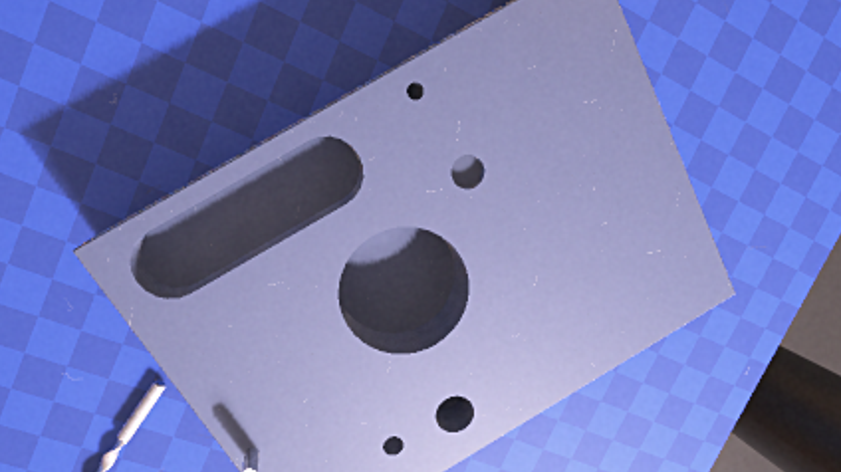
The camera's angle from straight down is 15°.
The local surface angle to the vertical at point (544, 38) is 90°.
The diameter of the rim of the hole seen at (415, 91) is 0.6cm.
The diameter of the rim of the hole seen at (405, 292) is 4.8cm.
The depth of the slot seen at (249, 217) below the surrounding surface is 1.5cm.
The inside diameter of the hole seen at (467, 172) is 1.2cm.
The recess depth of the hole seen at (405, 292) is 2.4cm.
